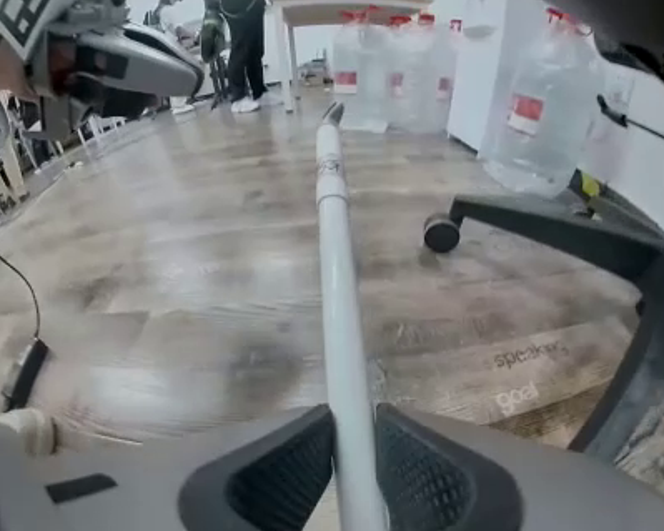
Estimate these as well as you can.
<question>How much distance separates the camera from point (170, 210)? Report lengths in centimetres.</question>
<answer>approx. 61.4 cm</answer>
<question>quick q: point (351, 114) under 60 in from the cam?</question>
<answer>yep</answer>
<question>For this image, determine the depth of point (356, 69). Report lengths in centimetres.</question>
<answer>approx. 96.9 cm</answer>
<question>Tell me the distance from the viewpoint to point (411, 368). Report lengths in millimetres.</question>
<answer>approx. 263 mm</answer>
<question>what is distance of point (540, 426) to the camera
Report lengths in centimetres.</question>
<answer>approx. 18.8 cm</answer>
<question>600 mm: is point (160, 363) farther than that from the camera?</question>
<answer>nope</answer>
